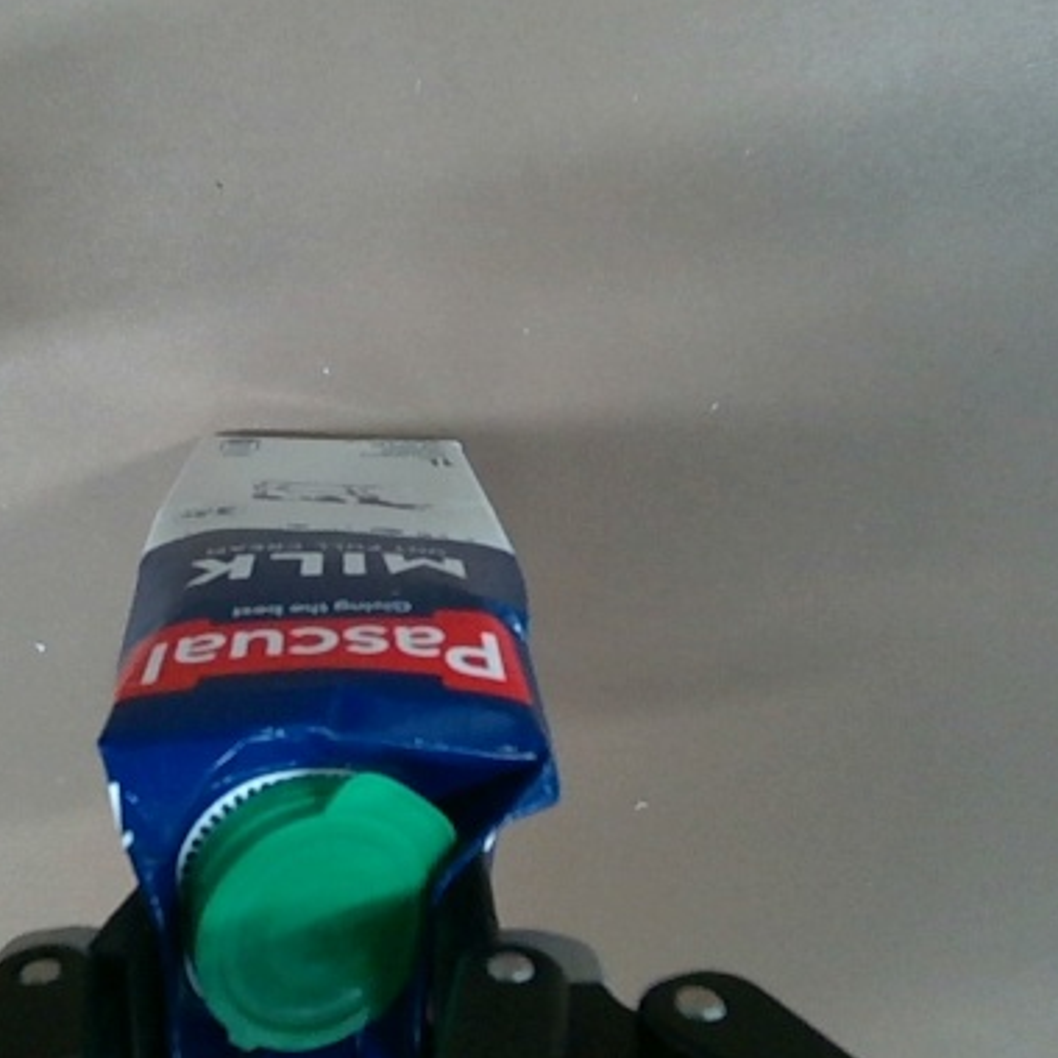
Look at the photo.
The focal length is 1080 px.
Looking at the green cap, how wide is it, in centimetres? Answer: 2.7 centimetres
